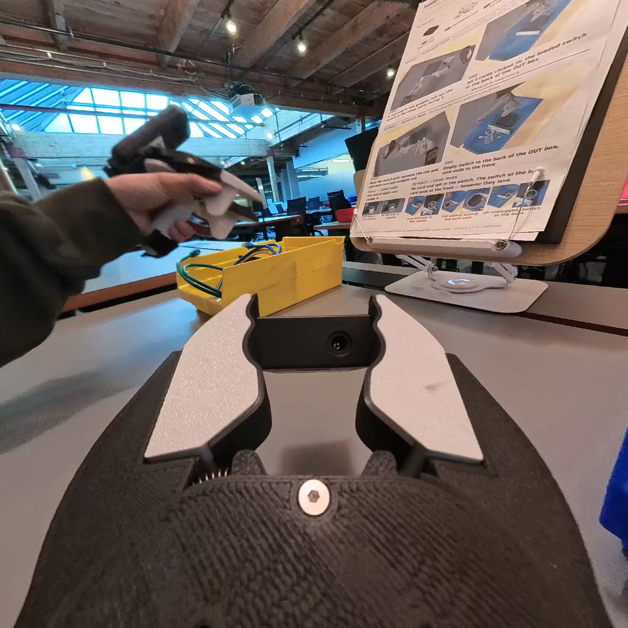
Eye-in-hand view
Q: Distance of the printed instruction sheet seen at (476, 119) from the lens in inches?
A: 13.9 inches
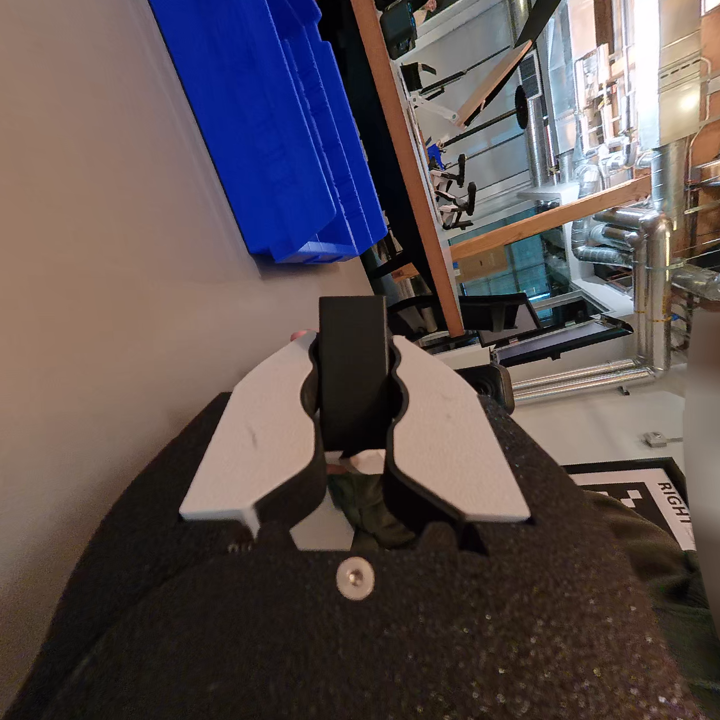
Q: Distance of the deep blue plastic bin seen at (266, 130) from the lens in inches?
A: 10.4 inches
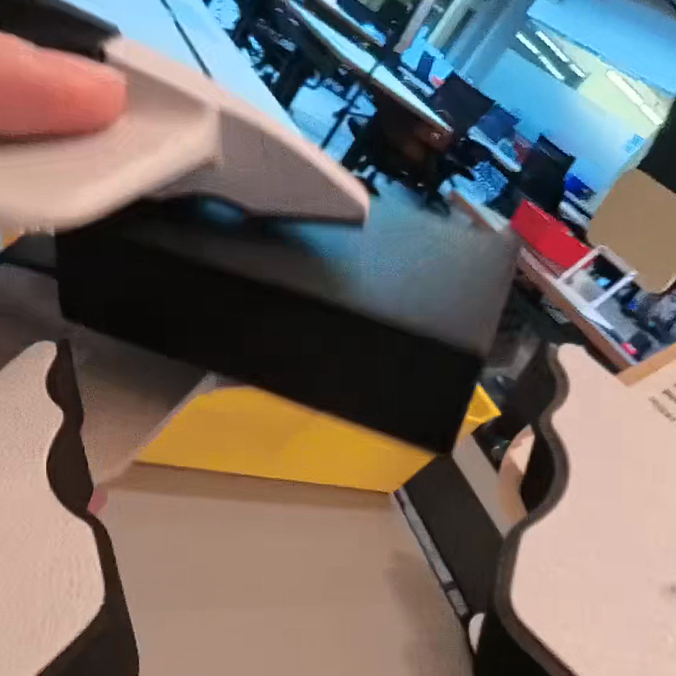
Q: Distance of the spot at (610, 599) from the lens in inches?
A: 2.9 inches
